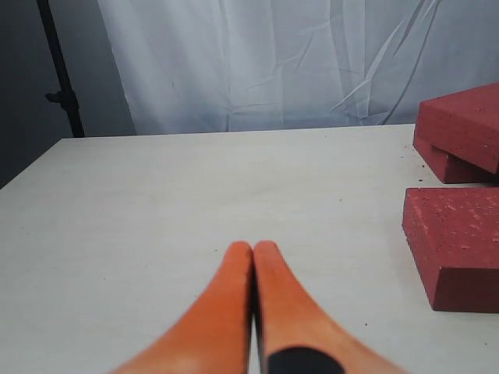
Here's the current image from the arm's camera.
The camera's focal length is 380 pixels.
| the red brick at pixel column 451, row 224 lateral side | Right. |
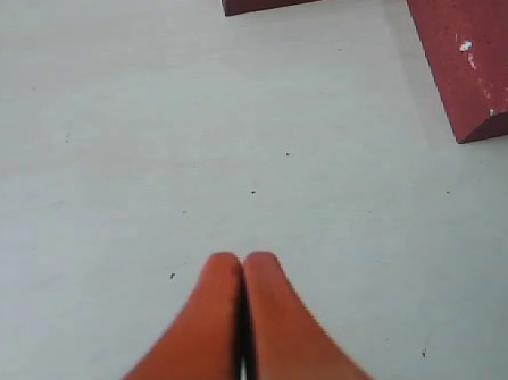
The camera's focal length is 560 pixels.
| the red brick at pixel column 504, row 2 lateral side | Right. |
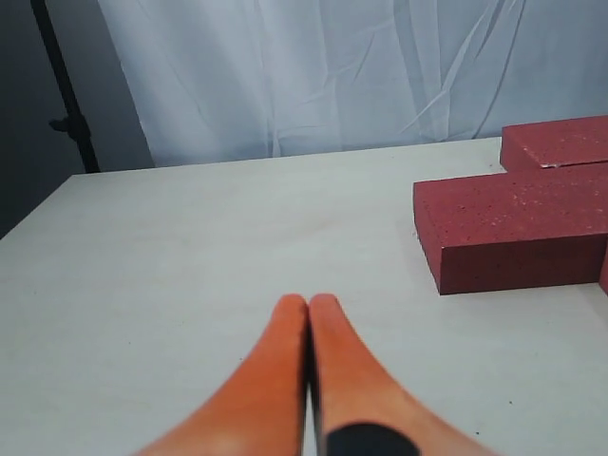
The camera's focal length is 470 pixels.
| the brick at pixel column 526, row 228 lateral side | Right. |
